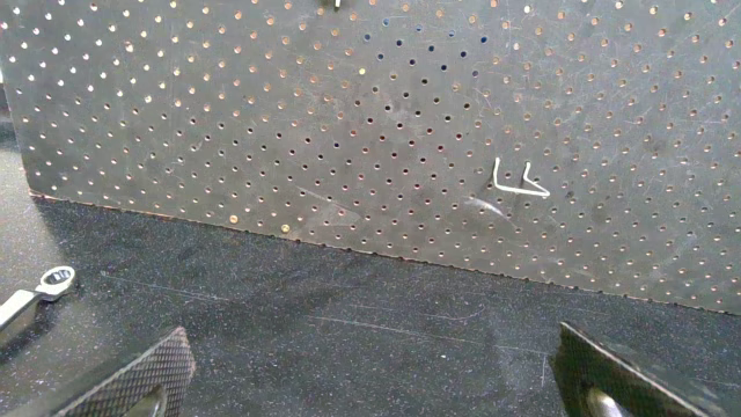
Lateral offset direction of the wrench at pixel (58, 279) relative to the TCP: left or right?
left
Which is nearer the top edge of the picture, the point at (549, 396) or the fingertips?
the fingertips
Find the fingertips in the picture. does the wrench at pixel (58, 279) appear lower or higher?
higher
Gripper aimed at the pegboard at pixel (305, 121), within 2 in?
no
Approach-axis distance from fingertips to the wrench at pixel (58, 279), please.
5.7 in
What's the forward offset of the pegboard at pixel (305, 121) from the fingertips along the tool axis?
10.0 in
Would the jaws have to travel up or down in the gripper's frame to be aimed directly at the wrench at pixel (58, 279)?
down
